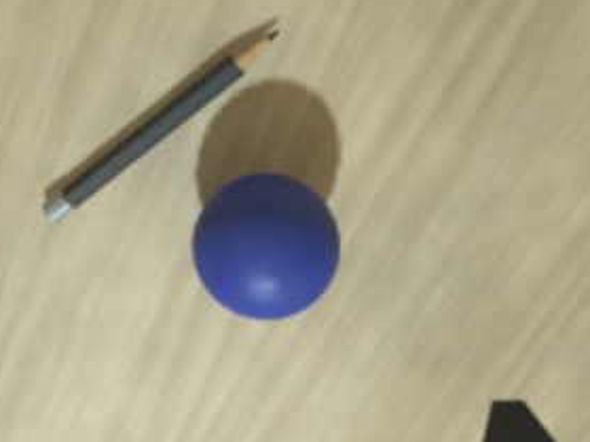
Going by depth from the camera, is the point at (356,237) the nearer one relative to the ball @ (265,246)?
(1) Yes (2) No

2

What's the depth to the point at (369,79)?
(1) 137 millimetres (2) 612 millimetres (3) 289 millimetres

3

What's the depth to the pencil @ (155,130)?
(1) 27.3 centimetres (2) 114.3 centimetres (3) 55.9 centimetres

1

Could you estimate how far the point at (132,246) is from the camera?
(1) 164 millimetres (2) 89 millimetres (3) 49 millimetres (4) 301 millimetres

4

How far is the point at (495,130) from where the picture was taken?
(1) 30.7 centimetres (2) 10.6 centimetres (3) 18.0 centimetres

1

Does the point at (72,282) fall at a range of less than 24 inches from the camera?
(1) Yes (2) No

1

